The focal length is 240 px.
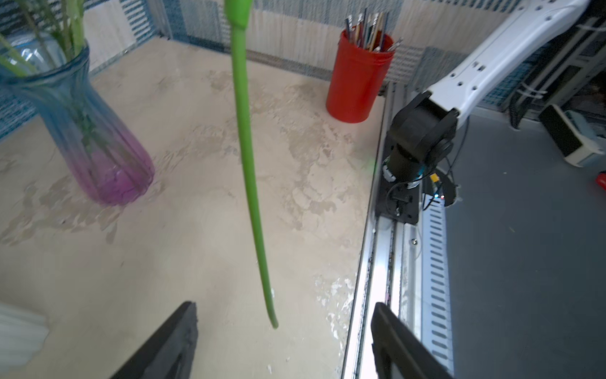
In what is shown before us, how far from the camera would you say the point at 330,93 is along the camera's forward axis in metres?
0.551

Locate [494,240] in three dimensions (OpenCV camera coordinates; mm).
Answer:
(316, 79, 431)

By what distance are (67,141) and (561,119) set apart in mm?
930

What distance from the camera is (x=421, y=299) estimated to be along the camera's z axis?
365mm

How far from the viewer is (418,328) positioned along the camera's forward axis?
0.342 m

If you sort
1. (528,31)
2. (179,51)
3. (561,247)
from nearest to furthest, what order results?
(528,31) → (561,247) → (179,51)

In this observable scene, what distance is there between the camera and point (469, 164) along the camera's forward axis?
52.3 cm

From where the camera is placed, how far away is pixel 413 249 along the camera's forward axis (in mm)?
406

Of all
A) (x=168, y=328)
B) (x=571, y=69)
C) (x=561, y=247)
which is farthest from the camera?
(x=571, y=69)

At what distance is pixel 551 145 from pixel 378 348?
72.7 cm

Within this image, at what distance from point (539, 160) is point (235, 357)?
2.235 feet

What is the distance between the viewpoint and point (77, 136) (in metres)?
0.291

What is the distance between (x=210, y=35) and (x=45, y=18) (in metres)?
0.561

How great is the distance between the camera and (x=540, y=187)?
507 millimetres

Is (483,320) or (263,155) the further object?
(263,155)

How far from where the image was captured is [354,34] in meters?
0.479

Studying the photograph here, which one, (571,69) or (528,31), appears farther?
(571,69)

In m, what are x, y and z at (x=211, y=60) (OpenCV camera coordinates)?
(-0.261, -0.345, 0.657)

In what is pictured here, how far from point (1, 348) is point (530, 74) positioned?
38.19 inches

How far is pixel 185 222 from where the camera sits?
384 mm

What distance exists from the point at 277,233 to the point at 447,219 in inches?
11.76

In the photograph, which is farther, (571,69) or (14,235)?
(571,69)

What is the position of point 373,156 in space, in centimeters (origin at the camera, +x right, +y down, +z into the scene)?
(14.3, -6.6, 51.2)
